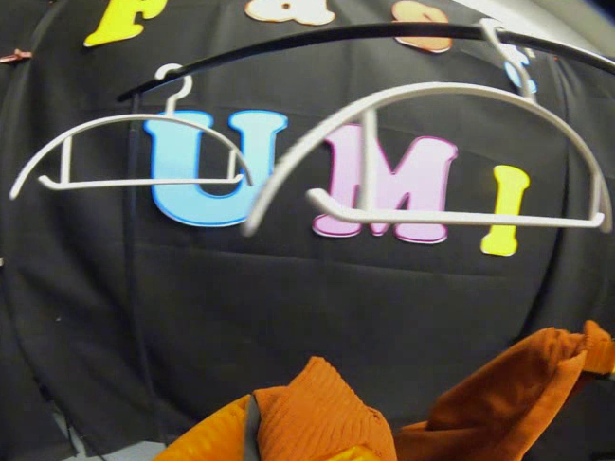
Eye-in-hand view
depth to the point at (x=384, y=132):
65.9 centimetres
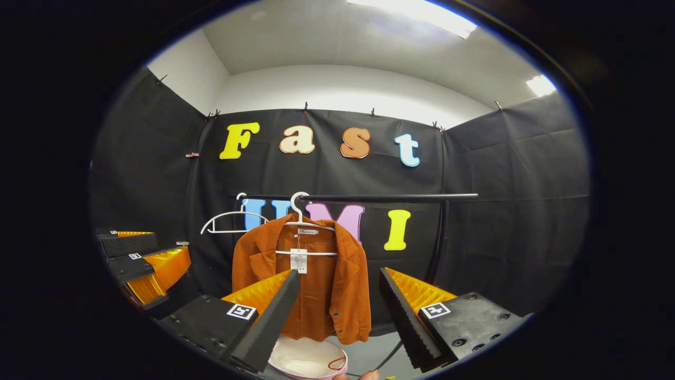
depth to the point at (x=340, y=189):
102.7 centimetres
